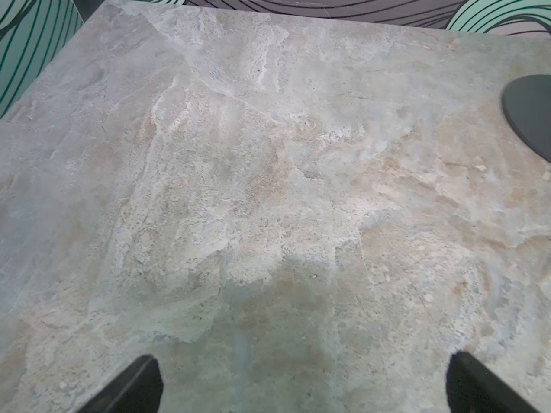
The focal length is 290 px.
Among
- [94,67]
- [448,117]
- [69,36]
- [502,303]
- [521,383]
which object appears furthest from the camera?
[69,36]

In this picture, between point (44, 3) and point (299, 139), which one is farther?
point (44, 3)

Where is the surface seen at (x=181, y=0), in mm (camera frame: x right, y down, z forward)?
(-121, -253, 387)

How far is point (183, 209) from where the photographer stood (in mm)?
210

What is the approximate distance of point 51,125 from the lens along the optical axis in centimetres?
25.6

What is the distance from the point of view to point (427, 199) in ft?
0.687

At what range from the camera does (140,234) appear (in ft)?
0.650

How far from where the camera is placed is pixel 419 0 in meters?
0.341

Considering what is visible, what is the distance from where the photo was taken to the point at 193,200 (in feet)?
0.699

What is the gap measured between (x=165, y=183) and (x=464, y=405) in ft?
0.678

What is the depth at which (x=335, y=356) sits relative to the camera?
0.516 feet

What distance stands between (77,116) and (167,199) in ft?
0.400

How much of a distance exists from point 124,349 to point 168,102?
19.3 centimetres

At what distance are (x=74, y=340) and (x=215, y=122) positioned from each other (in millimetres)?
170

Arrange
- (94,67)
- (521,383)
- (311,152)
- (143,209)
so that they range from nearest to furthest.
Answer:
1. (521,383)
2. (143,209)
3. (311,152)
4. (94,67)

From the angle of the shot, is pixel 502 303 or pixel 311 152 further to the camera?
pixel 311 152

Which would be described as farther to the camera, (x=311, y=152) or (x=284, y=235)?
(x=311, y=152)

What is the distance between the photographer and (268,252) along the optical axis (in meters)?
0.191

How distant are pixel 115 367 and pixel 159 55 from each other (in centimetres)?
27.3

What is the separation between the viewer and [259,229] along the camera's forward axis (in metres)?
0.200

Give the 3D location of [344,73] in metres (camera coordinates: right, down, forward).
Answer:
(0.073, -0.130, 0.295)

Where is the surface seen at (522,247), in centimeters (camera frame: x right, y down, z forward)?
(17.2, 2.7, 18.8)

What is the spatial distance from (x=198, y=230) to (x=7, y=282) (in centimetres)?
10.5
